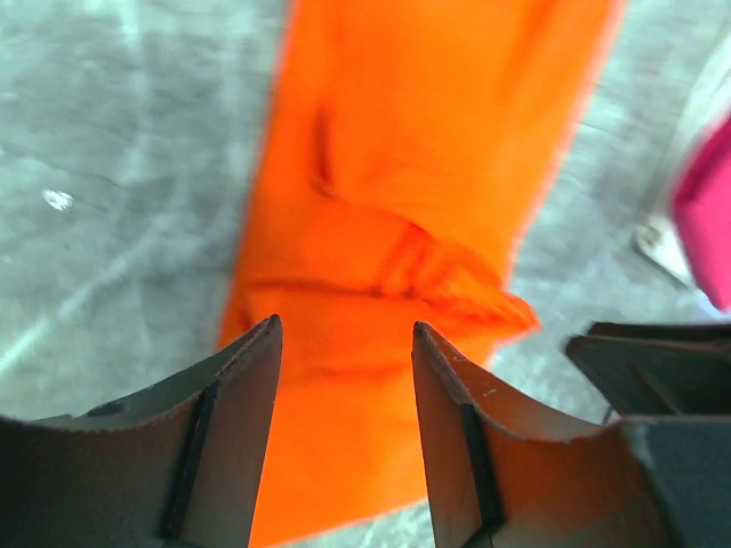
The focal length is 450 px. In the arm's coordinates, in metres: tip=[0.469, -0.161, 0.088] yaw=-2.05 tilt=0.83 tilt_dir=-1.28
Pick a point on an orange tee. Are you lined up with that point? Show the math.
Orange tee: pixel (425, 114)
Going straight down, the gripper lands at: (256, 274)
Error right in the image ≈ 0.090 m
Error up in the image ≈ 0.069 m
Image right, in the arm's axes = (cos(yaw), sin(yaw)) = (cos(-2.05), sin(-2.05)) = (-0.461, -0.887)
Image up, in the arm's axes = (-sin(yaw), cos(yaw)) = (0.887, -0.461)
Move = error right × image right + error up × image up = 0.090 × (-0.461, -0.887) + 0.069 × (0.887, -0.461) = (0.020, -0.112) m
Goal = tip + move = (0.469, -0.161) + (0.020, -0.112) = (0.489, -0.273) m
Length of the move = √(0.020² + (-0.112)²) = 0.114 m
Lined up (within 0.02 m)? 0.114 ≥ 0.02, so no
